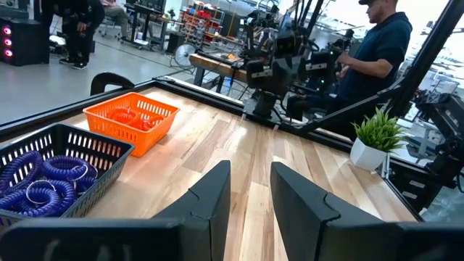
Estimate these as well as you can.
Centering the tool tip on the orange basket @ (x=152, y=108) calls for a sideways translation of 187 millimeters to the left.
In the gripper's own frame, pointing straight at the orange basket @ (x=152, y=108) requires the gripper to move down.
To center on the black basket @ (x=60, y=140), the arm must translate left.
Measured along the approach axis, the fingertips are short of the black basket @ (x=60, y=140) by 205 millimeters.
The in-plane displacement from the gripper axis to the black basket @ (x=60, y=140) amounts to 254 millimeters to the left and 65 millimeters down.
